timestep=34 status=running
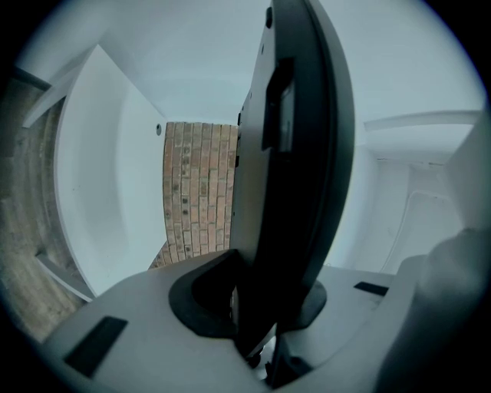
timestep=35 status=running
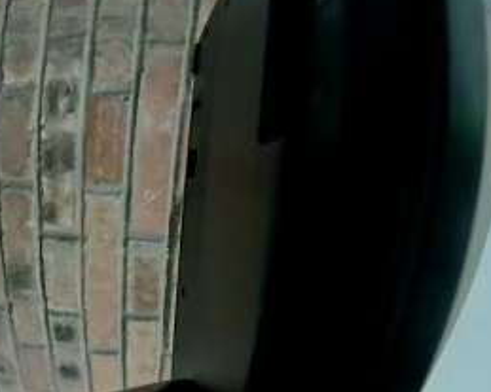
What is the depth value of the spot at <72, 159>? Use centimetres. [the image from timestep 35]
Maybe 37.3 cm.
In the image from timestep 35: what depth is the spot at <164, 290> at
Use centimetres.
Approximately 43.3 cm.
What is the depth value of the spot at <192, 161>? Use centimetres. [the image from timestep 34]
83.2 cm.
